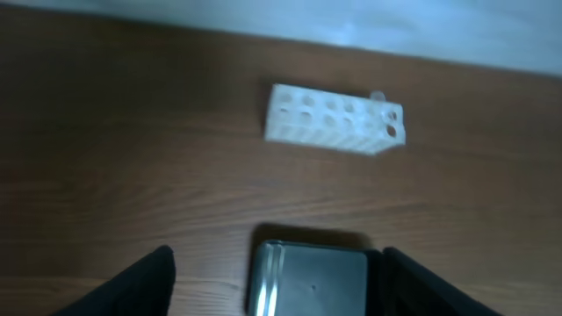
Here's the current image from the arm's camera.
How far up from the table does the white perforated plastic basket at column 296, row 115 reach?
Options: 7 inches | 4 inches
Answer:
4 inches
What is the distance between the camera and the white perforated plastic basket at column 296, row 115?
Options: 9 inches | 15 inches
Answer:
15 inches
